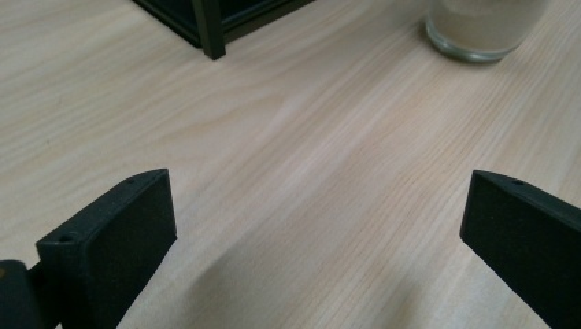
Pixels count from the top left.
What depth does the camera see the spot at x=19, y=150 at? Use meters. about 0.192 m
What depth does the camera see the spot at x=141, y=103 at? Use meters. about 0.224 m
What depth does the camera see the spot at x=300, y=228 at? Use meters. about 0.172 m
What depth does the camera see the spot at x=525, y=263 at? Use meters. about 0.078 m
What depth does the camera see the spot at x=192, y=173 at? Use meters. about 0.189 m
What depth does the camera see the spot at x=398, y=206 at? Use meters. about 0.185 m
